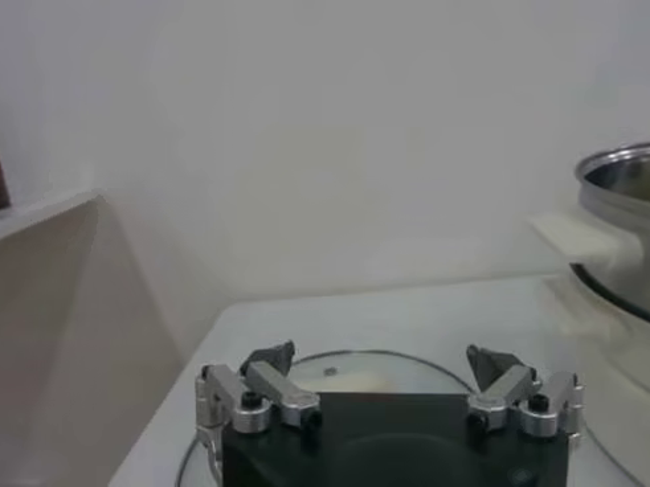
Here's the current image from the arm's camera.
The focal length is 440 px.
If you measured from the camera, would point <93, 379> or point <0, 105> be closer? Point <0, 105>.
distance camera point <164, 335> Approximately 752 mm.
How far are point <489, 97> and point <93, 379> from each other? Approximately 799 mm.
